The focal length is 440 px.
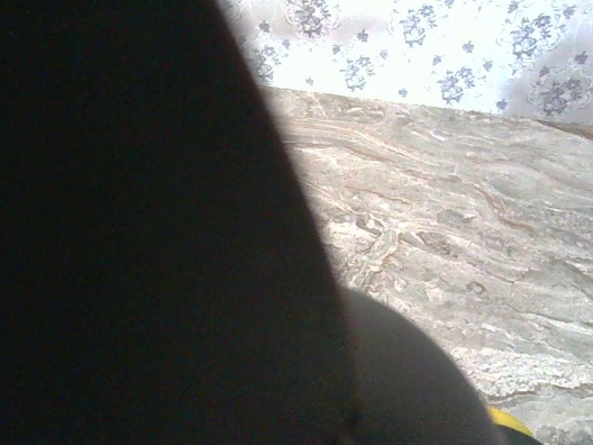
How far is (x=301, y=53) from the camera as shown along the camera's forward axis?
530 mm

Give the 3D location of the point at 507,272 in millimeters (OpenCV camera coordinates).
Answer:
(179, 43, 384)

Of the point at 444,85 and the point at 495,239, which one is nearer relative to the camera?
the point at 495,239

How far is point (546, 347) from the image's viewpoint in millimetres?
338

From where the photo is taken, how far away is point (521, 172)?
471mm

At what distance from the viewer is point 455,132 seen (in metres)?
0.515

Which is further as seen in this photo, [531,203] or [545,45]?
[545,45]

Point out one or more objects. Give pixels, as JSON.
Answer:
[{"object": "brush", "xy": [115, 223]}]

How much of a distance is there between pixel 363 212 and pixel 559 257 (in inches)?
6.89

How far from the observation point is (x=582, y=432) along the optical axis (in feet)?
0.981

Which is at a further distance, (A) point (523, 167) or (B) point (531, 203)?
(A) point (523, 167)

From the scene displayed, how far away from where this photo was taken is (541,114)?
20.97 inches

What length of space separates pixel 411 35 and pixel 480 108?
0.128m

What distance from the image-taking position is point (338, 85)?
553mm

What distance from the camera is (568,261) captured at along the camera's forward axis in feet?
1.292

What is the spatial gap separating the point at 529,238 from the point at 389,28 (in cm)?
26.8

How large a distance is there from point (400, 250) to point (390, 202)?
58 mm

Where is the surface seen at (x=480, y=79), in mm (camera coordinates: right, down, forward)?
(213, -167, 514)
